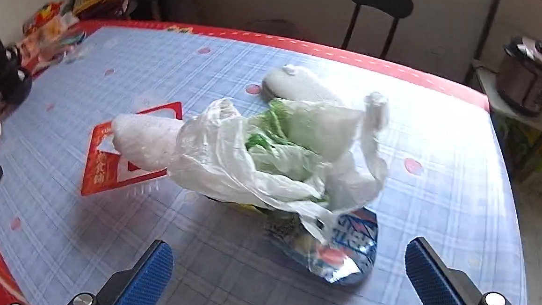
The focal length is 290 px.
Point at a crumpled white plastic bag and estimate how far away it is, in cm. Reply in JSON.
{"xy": [241, 156], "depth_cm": 23.6}
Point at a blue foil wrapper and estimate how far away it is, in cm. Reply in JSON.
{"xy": [349, 244], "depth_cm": 26.4}
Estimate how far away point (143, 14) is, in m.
1.09
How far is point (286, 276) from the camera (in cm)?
27.0
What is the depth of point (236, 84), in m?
0.47
